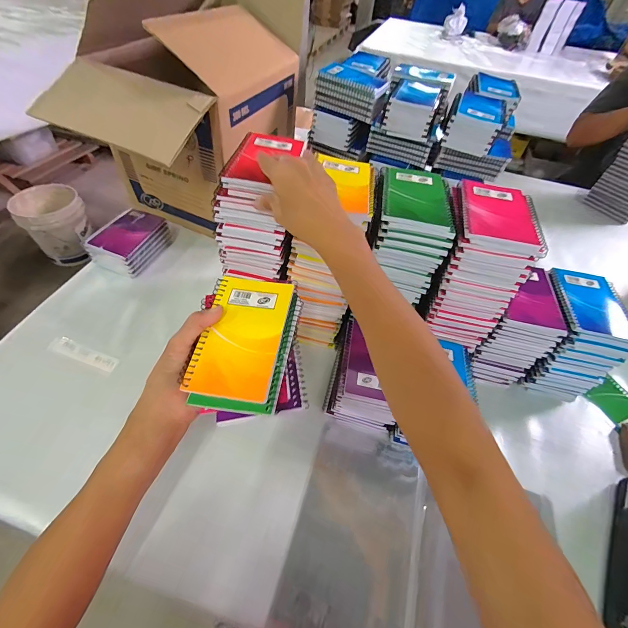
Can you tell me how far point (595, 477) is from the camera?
472 millimetres

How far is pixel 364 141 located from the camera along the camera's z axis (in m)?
0.710

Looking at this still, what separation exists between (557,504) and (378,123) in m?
0.723

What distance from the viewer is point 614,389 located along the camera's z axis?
57.1 cm

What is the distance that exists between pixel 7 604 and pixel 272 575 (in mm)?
238

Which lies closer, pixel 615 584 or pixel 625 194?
pixel 615 584

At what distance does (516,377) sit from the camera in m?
0.542

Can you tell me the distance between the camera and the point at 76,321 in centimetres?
55.7

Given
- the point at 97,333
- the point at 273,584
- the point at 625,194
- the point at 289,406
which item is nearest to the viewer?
the point at 289,406

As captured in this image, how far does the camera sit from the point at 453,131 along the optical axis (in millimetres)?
612

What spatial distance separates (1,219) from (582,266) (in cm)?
278.5

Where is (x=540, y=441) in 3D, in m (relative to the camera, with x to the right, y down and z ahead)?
(0.355, 0.200, 0.501)

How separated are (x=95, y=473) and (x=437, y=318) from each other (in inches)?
17.32

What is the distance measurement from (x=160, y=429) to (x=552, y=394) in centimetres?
60.9

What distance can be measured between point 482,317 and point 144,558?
52.2cm

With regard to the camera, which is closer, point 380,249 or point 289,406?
point 289,406

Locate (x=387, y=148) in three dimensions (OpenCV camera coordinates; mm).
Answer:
(159, -356, 688)

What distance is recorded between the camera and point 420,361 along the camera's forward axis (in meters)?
0.279

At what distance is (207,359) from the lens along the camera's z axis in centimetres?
30.4

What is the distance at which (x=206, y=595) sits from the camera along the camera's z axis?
361 mm

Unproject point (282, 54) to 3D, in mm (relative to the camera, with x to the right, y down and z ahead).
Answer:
(-63, -527, 650)

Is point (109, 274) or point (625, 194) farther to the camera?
point (625, 194)

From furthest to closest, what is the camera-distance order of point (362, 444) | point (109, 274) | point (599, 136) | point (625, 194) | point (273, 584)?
point (599, 136)
point (625, 194)
point (109, 274)
point (362, 444)
point (273, 584)
